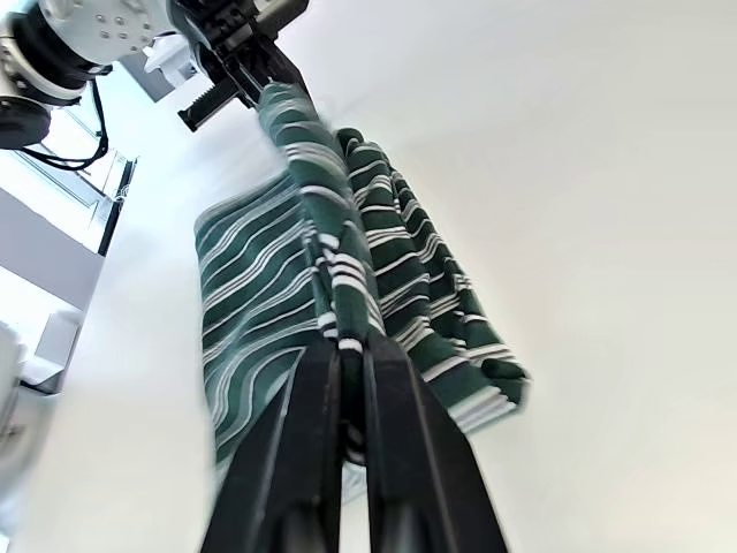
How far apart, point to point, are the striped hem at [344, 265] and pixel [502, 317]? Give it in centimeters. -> 10.2 cm
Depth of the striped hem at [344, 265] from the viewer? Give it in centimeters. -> 10.2 cm
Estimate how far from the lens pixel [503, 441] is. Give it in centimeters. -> 14.6 cm
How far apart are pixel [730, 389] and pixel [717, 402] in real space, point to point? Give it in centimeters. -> 0.7 cm
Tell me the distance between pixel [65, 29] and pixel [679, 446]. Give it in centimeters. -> 42.8 cm
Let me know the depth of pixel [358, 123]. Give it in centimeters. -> 31.9 cm
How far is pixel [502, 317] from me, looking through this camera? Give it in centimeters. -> 17.1 cm
